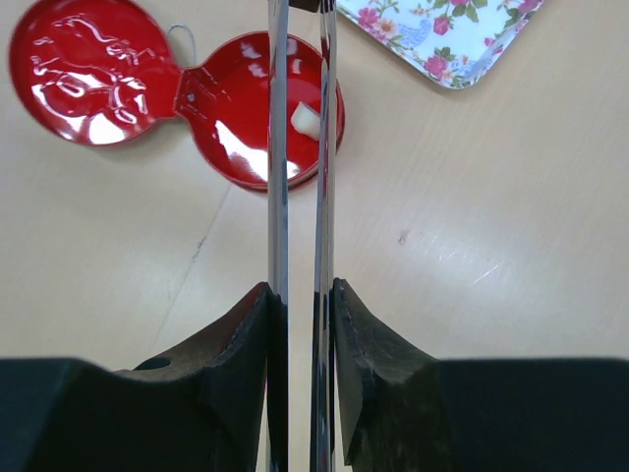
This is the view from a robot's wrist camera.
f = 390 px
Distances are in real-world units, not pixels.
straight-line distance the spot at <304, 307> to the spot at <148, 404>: 258 millimetres
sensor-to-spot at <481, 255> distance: 291 millimetres
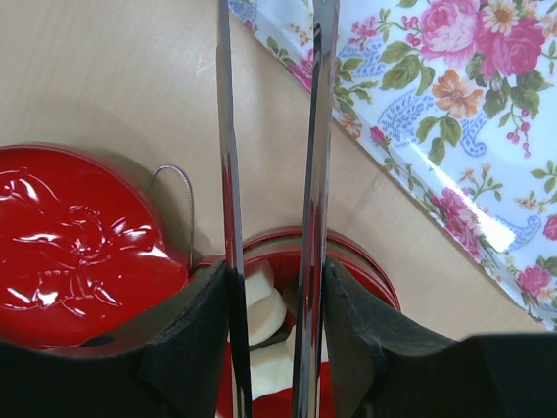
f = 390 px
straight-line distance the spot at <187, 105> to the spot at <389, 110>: 102 millimetres
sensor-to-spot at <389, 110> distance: 192 millimetres
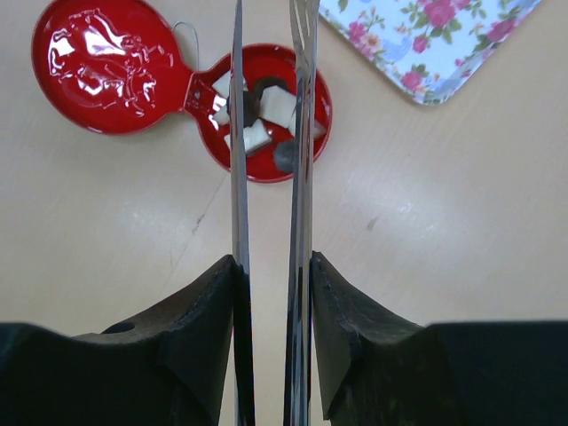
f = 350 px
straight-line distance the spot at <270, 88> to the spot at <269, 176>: 71 millimetres
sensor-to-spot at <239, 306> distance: 132 millimetres
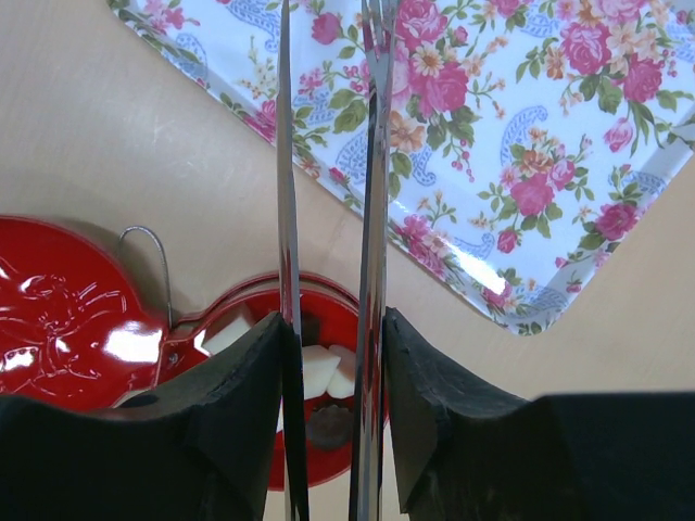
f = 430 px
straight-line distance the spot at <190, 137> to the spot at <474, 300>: 176 millimetres
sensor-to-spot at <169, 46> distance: 205 millimetres
